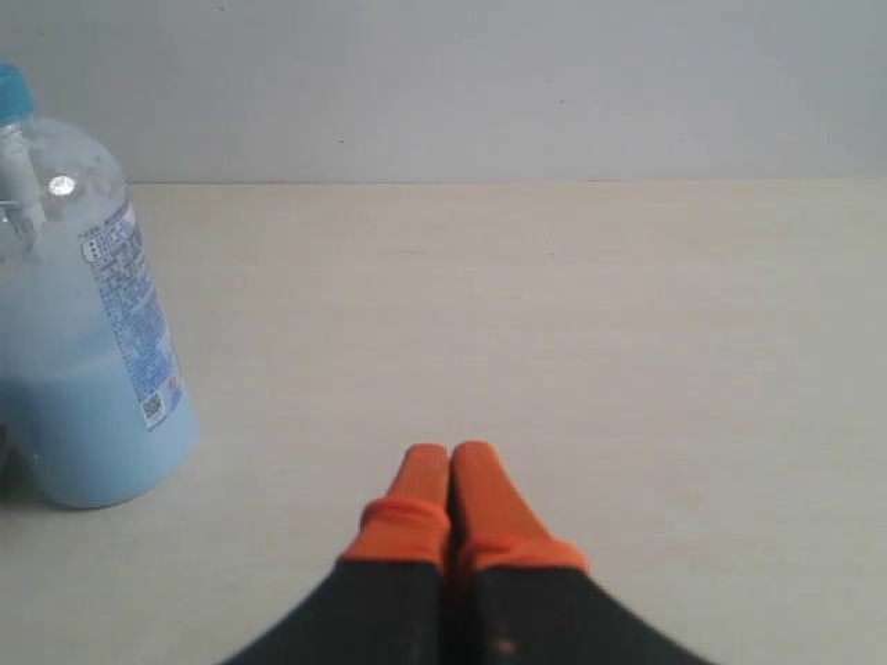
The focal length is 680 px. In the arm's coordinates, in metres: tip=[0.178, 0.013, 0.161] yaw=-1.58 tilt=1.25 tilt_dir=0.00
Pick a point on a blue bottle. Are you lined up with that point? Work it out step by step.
Blue bottle: pixel (83, 347)
Spot straight below the gripper: below the image
Error right in the image ≈ -0.163 m
Error up in the image ≈ 0.159 m
Image right, in the arm's axes = (cos(yaw), sin(yaw)) = (cos(-1.58), sin(-1.58)) = (-0.009, -1.000)
Image up, in the arm's axes = (-sin(yaw), cos(yaw)) = (1.000, -0.009)
Move = error right × image right + error up × image up = -0.163 × (-0.009, -1.000) + 0.159 × (1.000, -0.009) = (0.160, 0.162) m
Target = tip + move = (0.178, 0.013) + (0.160, 0.162) = (0.338, 0.175) m
Distance to move = √(0.160² + 0.162²) = 0.228 m
Lined up (within 0.02 m)? 0.228 ≥ 0.02, so no
